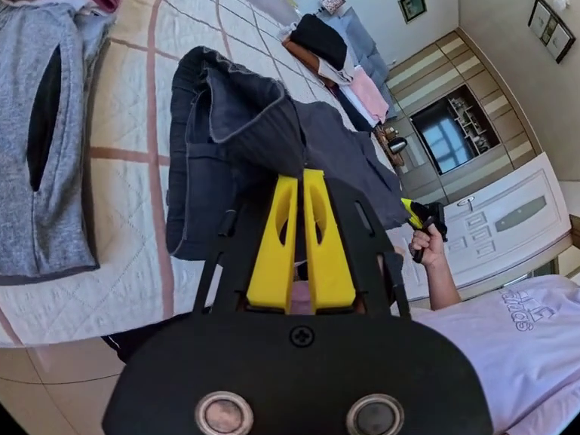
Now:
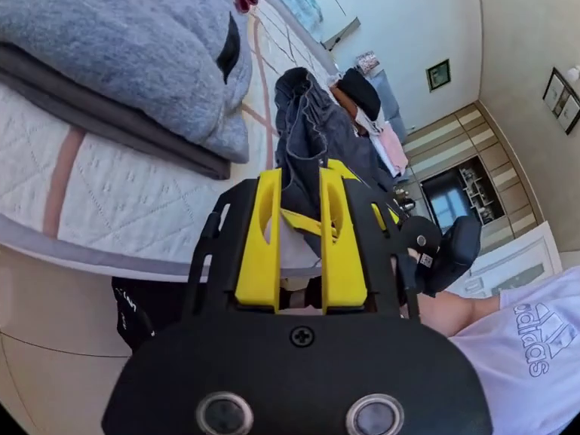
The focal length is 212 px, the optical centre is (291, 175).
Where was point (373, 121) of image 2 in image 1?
[340, 71]
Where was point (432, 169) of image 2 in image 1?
[420, 102]
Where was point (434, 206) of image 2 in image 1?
[427, 138]
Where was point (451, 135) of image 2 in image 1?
[435, 65]
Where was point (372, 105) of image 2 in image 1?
[335, 54]
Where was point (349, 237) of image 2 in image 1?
moved
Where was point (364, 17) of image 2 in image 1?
out of view
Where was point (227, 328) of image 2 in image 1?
on the gripper
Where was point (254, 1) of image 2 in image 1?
out of view
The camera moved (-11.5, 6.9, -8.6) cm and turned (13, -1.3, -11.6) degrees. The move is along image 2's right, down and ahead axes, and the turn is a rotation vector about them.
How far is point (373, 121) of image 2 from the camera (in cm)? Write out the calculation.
Match in image 1: (340, 71)
Lens distortion: too large to triangulate
Estimated depth: about 104.1 cm
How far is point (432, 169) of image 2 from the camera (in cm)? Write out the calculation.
Match in image 1: (420, 102)
Lens distortion: too large to triangulate
Estimated depth: about 383.3 cm
